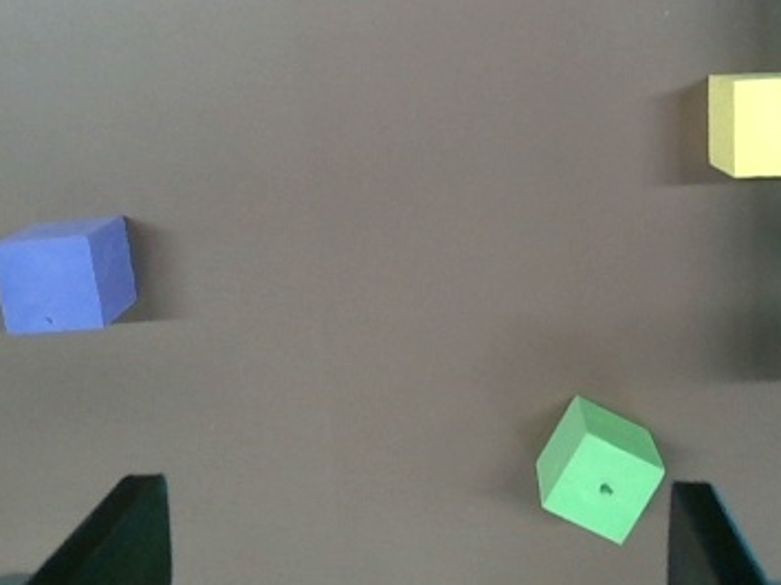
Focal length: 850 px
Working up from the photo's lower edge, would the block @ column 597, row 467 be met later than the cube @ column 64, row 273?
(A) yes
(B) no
B
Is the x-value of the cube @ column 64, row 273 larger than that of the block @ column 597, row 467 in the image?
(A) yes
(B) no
B
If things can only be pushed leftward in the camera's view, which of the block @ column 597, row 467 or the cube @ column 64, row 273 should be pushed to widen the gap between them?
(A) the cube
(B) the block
A
